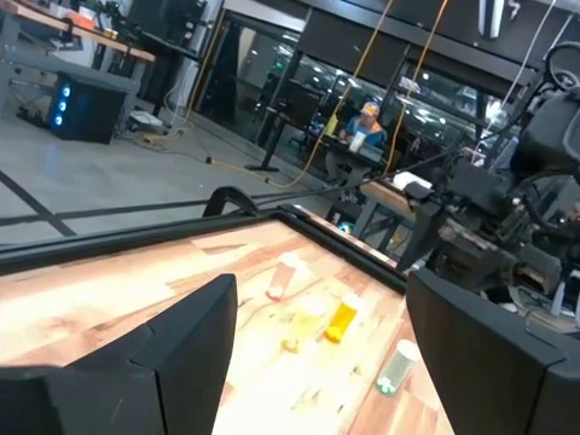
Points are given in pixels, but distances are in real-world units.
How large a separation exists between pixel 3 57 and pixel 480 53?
3.904 m

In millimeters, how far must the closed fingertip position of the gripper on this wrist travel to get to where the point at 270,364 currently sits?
320

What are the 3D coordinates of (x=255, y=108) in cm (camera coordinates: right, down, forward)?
(-38.7, -122.4, 439.2)

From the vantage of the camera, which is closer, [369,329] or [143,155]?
[369,329]

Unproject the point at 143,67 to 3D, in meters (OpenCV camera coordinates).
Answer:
(-1.151, -1.179, 3.048)

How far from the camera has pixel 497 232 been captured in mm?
400

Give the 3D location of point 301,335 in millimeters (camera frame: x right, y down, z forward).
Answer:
(14, 143, 473)

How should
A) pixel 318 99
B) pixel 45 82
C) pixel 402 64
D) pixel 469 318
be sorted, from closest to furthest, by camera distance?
1. pixel 469 318
2. pixel 45 82
3. pixel 318 99
4. pixel 402 64

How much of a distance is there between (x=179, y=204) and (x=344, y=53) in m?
2.570

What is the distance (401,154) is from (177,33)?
2.294 m

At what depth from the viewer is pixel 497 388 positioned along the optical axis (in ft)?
0.222

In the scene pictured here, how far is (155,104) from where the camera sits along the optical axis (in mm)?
3699

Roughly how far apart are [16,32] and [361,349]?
295.3cm

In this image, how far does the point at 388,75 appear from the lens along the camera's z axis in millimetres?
4007

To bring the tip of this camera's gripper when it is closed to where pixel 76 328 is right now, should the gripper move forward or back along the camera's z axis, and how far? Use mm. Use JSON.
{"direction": "forward", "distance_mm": 221}

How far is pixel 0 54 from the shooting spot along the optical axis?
2.388 metres

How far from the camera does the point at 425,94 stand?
3947 millimetres

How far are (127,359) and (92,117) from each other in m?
3.164

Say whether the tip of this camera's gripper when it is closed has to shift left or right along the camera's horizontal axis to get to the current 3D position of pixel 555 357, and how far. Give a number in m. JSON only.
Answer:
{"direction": "right", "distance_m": 0.032}

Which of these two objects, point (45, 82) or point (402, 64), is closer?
point (45, 82)

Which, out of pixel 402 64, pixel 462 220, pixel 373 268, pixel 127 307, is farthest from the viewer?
pixel 402 64

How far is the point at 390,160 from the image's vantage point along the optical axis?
3529mm

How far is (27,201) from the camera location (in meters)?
1.832

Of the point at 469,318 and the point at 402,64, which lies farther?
the point at 402,64

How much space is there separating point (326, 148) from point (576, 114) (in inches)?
129.36

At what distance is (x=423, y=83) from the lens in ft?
12.944

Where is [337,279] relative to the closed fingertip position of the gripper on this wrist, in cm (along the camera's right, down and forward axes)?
(7.3, 8.7, 56.4)
